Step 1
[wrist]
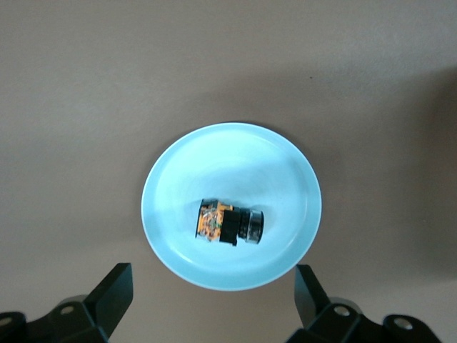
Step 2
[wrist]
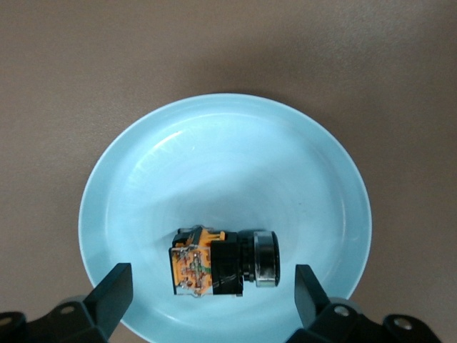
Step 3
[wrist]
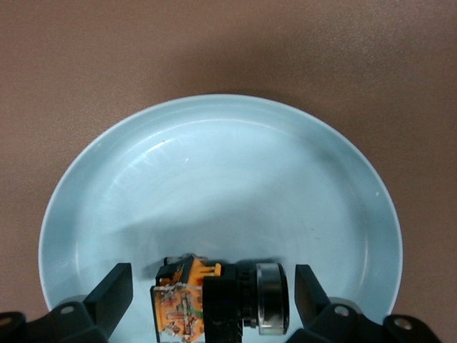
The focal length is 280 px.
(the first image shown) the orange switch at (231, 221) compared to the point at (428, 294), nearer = The orange switch at (231, 221)
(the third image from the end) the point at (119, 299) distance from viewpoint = 0.134 meters
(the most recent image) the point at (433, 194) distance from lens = 0.156 meters
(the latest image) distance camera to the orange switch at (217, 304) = 0.133 meters
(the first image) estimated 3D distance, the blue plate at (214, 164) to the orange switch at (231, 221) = 0.061 meters
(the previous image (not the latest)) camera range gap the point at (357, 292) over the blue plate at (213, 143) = 0.038 meters
